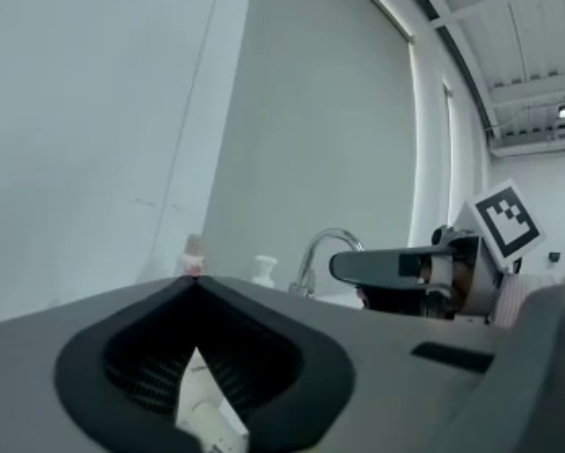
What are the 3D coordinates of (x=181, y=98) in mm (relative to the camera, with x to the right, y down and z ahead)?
(-189, -251, 410)

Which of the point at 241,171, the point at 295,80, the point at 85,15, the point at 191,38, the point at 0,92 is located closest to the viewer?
the point at 0,92

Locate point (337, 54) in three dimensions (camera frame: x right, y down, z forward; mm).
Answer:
(297, -730, 963)

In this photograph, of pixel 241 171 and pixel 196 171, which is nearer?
pixel 196 171

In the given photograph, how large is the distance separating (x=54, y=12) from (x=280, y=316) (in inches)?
22.69

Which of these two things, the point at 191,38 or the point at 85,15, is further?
the point at 191,38

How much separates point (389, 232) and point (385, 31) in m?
1.230

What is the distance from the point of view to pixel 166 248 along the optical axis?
1.464 feet

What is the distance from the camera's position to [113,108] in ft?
1.068

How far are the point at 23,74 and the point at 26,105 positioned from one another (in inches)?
2.40

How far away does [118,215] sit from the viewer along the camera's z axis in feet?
1.219

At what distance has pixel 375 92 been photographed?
1.203 m

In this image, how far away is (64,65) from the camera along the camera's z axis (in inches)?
9.68

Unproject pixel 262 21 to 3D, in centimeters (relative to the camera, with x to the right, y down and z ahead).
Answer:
(-1.7, -68.7, 67.0)

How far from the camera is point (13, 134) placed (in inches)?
8.60

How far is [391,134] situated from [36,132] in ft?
5.071

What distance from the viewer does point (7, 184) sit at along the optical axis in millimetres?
230

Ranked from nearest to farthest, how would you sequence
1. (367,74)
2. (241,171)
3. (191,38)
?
1. (191,38)
2. (241,171)
3. (367,74)

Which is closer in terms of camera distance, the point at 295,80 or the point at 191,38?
the point at 191,38

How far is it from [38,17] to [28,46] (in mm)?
68

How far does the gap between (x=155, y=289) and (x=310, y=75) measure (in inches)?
38.04

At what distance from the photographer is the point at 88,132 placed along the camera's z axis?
30.7cm

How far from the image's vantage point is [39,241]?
0.936 ft
